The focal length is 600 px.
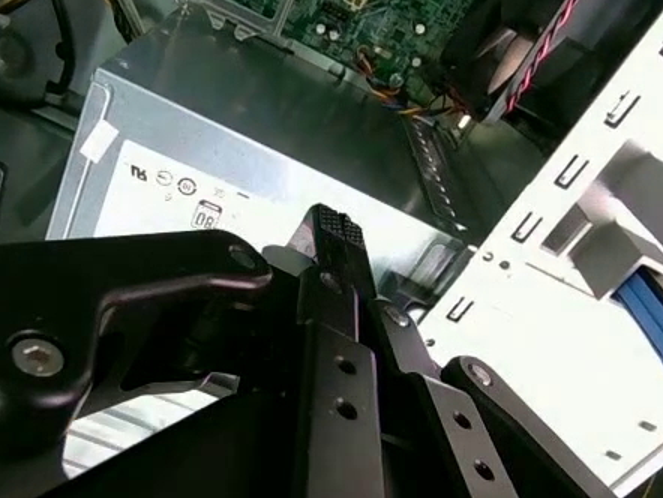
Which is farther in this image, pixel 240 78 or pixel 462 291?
pixel 240 78

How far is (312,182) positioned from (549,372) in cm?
32.7

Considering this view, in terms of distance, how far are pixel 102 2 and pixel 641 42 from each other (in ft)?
0.863

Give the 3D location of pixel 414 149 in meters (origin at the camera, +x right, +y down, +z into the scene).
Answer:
(0.039, -0.046, 0.284)

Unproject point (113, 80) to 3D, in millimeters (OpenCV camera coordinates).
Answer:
(-70, -54, 189)

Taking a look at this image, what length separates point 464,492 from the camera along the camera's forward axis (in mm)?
77

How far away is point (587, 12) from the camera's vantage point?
17.9 centimetres

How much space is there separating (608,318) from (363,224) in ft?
0.964

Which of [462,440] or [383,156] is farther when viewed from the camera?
[383,156]

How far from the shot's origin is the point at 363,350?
10.1 cm

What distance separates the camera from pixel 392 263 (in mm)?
223

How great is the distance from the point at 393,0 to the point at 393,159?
0.100m

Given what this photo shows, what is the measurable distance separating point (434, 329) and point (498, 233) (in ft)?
0.143

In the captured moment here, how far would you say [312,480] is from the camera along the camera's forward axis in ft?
0.218

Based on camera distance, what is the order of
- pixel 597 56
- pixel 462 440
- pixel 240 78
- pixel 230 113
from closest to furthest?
1. pixel 462 440
2. pixel 597 56
3. pixel 230 113
4. pixel 240 78

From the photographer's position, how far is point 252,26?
0.293 meters

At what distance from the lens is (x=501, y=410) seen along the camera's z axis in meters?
0.110

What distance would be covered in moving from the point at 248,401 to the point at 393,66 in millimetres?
268

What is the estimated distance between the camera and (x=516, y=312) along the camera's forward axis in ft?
1.412

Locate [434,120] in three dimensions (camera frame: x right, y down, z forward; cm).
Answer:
(5.8, -7.3, 34.6)

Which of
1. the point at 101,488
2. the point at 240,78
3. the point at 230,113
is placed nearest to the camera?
the point at 101,488

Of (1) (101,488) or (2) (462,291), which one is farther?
(2) (462,291)

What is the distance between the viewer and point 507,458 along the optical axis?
0.346 ft
